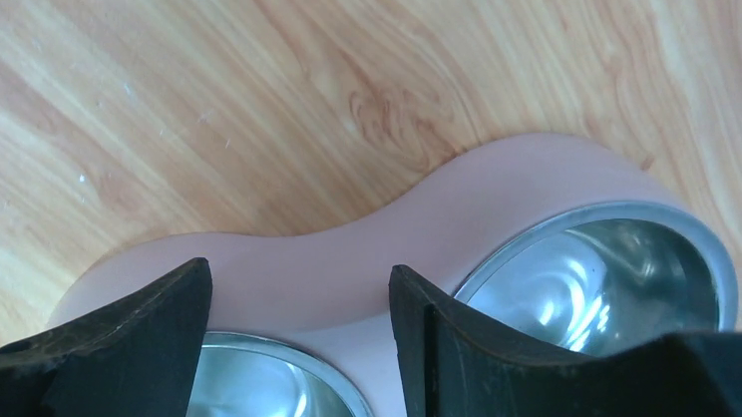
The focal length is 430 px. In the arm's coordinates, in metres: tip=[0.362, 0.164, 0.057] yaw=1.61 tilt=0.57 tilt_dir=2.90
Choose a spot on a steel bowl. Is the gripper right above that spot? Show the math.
Steel bowl: at (279, 407)
Where the gripper would land: (286, 228)
Error right in the picture: about -0.008 m
Error up in the picture: about -0.082 m
Picture right, in the arm's axes = (cos(yaw), sin(yaw)) = (cos(1.61), sin(1.61)) = (-0.039, 0.999)
Picture up, in the arm's axes = (-sin(yaw), cos(yaw)) = (-0.999, -0.039)
Move = error right * picture right + error up * picture up = -0.008 * (-0.039, 0.999) + (-0.082) * (-0.999, -0.039) = (0.082, -0.005) m
Target = tip + move = (0.362, 0.164) + (0.082, -0.005) = (0.444, 0.159) m
Distance to move = sqrt(0.082^2 + (-0.005)^2) = 0.082 m
Lined up (within 0.02 m)? 0.082 >= 0.02, so no
